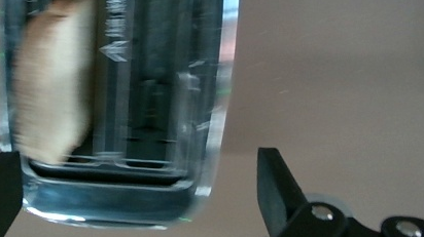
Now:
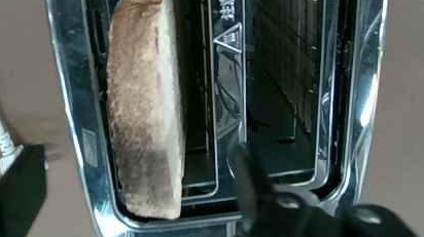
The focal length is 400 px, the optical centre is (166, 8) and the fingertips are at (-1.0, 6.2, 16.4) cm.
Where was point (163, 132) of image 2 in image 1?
[48, 96]
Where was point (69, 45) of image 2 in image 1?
[9, 36]
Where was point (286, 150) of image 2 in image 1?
[158, 147]
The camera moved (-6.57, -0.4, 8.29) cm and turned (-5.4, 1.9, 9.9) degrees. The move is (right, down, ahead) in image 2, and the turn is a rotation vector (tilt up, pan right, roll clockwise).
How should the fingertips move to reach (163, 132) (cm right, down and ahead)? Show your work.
In image 1: (48, 96)
Lens distortion: small
Corrected for the turn = (48, 96) rotated by (5.4, -1.9, -9.9) degrees = (49, 78)
Disparity in x = 49 - 163 = -114 px
Pixels from centre = 49 - 166 = -117 px
Depth = (focal length * move right - pixels from centre * move ahead) / disparity = (400 * (-6.57) - (-117) * 8.29) / (-114) = (-2628 - (-969.93)) / (-114) = -1658.07 / (-114) = 14.5 cm
Right of the camera = (x - centre x) * depth / focal length = (163 - 166) * 14.5 / 400 = -0.1 cm
Down from the camera = (y - centre y) * depth / focal length = (132 - 8) * 14.5 / 400 = 4.5 cm
Offset = (right, down, depth) - fingertips = (-0.1, 4.5, 14.5) - (-1.0, 6.2, 16.4) = (0.9, -1.7, -1.9) cm
Between the fingers? no
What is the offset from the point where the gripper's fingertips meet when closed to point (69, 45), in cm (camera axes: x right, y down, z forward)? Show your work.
In image 1: (9, 36)
Lens distortion: small
Corrected for the turn = (9, 36) rotated by (5.4, -1.9, -9.9) degrees = (-2, 26)
Disparity in x = -2 - 69 = -71 px
Pixels from centre = -2 - 166 = -168 px
Depth = (focal length * move right - pixels from centre * move ahead) / disparity = (400 * (-6.57) - (-168) * 8.29) / (-71) = (-2628 - (-1392.72)) / (-71) = -1235.28 / (-71) = 17.4 cm
Right of the camera = (x - centre x) * depth / focal length = (69 - 166) * 17.4 / 400 = -4.2 cm
Down from the camera = (y - centre y) * depth / focal length = (45 - 8) * 17.4 / 400 = 1.6 cm
Offset = (right, down, depth) - fingertips = (-4.2, 1.6, 17.4) - (-1.0, 6.2, 16.4) = (-3.2, -4.6, 1.0) cm
Between the fingers? no
